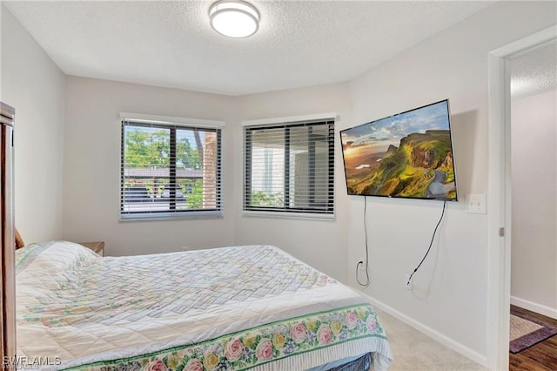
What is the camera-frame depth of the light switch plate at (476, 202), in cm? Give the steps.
Edges: (476, 193), (476, 213)
Physical size across the view ≈ 14.4 cm
Size in the image = 213 - 193 = 20 px
Focal length ≈ 280 px
Distance from the camera = focal length * physical size / size in the image = 280 * 14.4 / 20 = 201.6 cm
